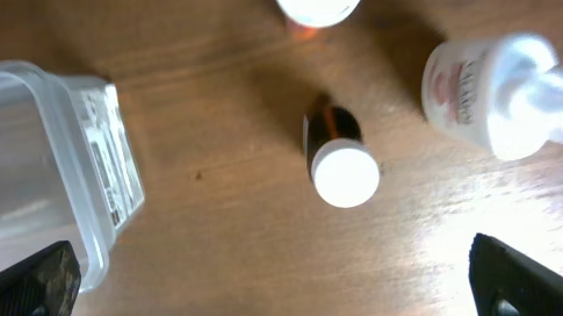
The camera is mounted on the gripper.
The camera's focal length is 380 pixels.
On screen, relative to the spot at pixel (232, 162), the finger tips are lower.
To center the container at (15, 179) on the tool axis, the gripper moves 20.4 cm to the left and 10.0 cm down.
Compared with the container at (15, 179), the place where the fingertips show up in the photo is lower.
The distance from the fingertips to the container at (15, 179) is 29.7 cm.
